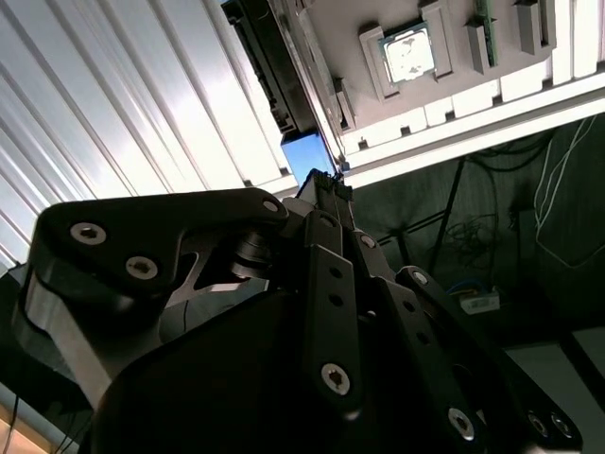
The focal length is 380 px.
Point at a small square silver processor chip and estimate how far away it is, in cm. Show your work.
Pixel: (406, 49)
Edge pixels: (403, 31), (414, 78)
Size in the image = sqrt((414 - 403)**2 + (78 - 31)**2) = 48 px
True size ~ 3.5 cm
Depth = focal length * true size / size in the image = 380 * 3.5 / 48 = 27.7 cm
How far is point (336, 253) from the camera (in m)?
0.10
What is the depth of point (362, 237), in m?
0.12
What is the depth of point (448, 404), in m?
0.07
